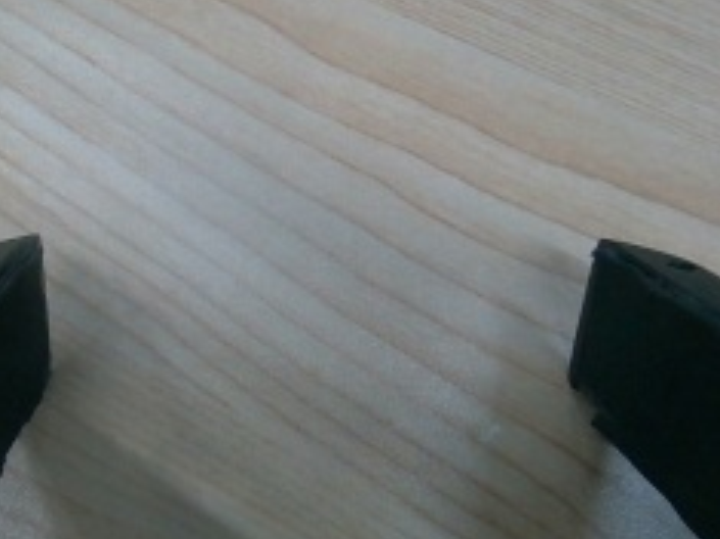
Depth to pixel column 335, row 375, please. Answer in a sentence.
The camera is separated from pixel column 335, row 375 by 104 mm.
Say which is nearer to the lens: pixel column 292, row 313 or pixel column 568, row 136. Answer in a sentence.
Of the two, pixel column 292, row 313 and pixel column 568, row 136, the one nearest the camera is pixel column 292, row 313.
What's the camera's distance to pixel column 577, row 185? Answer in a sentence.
From where the picture was taken, pixel column 577, row 185 is about 125 mm away.
